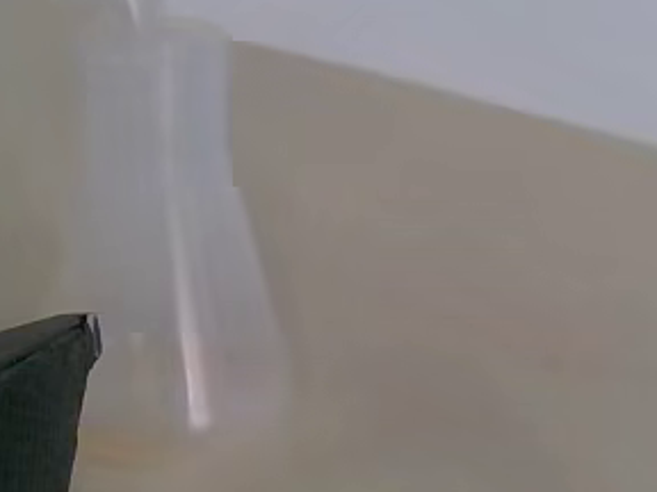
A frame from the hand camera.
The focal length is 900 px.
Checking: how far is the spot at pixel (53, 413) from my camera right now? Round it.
9 cm
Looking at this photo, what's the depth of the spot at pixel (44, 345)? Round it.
9 cm
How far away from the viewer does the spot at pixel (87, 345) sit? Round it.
10 cm
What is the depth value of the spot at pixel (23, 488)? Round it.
8 cm
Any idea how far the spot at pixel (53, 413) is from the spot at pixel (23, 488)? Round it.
1 cm
